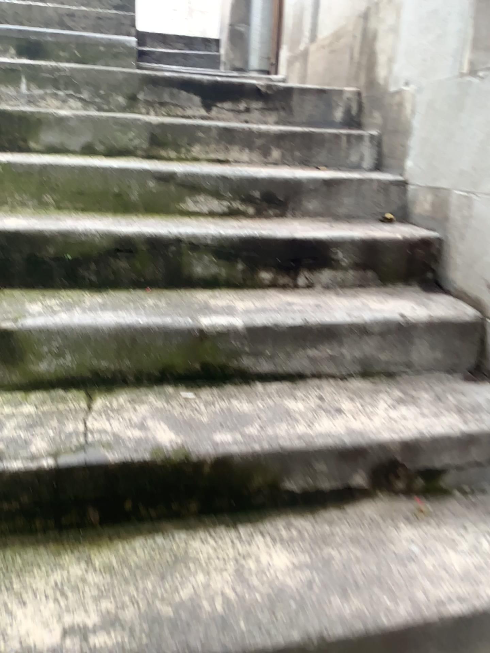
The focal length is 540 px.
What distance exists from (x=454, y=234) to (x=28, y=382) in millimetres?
1278

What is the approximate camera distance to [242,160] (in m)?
2.06

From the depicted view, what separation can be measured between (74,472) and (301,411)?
1.72 feet

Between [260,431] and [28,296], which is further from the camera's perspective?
[28,296]

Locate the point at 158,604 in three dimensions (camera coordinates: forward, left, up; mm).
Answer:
(916, 145, -483)

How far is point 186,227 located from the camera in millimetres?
1646

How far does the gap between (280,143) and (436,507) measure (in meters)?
1.49

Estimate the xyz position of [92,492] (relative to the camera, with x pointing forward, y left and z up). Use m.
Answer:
(1.06, 0.30, -0.34)

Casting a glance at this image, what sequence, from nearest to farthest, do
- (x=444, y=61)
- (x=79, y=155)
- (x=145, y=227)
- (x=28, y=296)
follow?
1. (x=28, y=296)
2. (x=145, y=227)
3. (x=444, y=61)
4. (x=79, y=155)

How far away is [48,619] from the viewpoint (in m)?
0.88

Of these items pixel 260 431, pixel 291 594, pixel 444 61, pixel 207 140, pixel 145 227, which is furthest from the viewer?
pixel 207 140

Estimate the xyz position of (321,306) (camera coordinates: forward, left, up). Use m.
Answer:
(1.47, -0.21, 0.04)

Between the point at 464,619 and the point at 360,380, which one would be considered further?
the point at 360,380

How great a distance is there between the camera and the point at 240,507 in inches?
45.1

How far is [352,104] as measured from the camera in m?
2.39

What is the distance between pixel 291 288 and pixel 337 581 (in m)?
0.84

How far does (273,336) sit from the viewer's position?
1.38 m

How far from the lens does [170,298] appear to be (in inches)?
56.9

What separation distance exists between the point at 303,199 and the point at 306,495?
1.09 m

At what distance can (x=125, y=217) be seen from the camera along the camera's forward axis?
1.67 metres

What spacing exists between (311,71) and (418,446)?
7.97ft

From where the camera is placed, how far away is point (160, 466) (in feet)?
3.52

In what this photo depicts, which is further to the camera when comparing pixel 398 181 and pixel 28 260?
pixel 398 181
